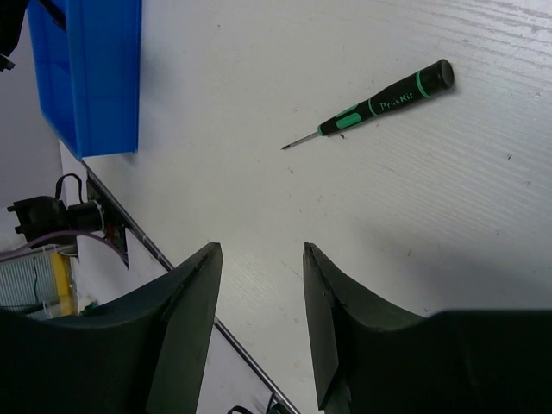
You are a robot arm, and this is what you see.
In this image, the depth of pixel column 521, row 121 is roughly 17 cm.
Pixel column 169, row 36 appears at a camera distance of 39 cm.
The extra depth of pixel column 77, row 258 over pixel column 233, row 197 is 65 cm.
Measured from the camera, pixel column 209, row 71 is 35 cm away.
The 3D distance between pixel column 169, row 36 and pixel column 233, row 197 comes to 21 cm.
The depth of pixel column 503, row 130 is 18 cm.
